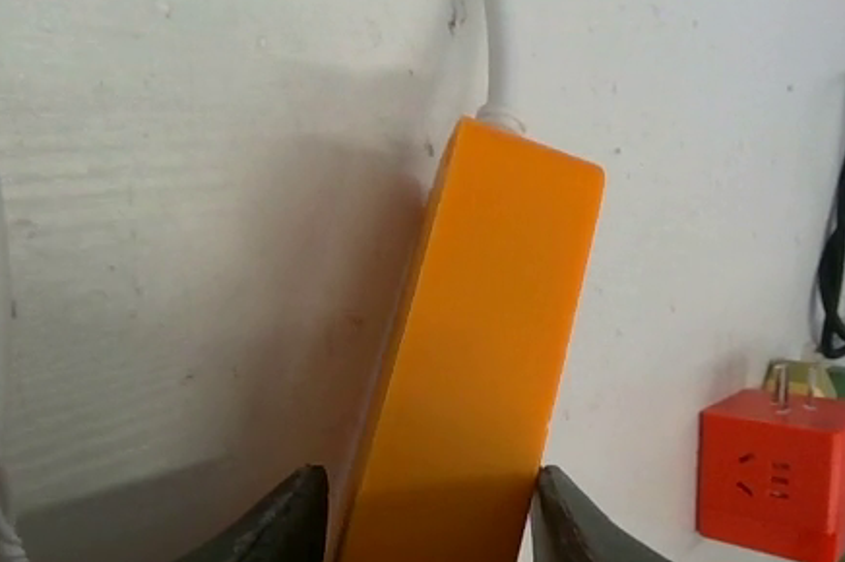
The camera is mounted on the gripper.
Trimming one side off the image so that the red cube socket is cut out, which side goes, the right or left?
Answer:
right
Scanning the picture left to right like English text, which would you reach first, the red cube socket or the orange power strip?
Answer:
the orange power strip
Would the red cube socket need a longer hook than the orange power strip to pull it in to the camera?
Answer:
yes
